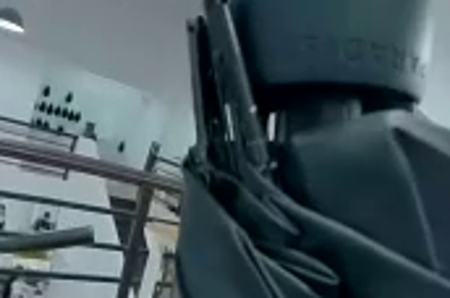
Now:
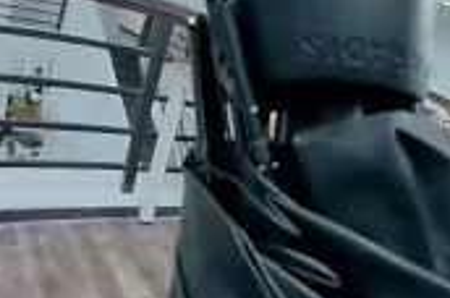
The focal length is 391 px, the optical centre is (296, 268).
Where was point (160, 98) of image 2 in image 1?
[143, 252]
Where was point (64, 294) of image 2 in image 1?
out of view
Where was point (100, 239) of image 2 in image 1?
out of view
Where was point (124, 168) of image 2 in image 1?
out of view
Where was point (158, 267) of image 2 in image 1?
out of view
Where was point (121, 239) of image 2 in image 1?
out of view
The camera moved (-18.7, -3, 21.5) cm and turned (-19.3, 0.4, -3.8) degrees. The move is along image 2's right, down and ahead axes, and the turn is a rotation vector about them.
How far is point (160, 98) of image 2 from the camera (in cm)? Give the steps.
Match in image 1: (143, 252)
Lens distortion: too large to triangulate
Depth by eye ≈ 166.9 cm
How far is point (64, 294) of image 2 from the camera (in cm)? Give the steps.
Match in image 1: out of view, so can't triangulate
Depth by eye ≈ 129.0 cm
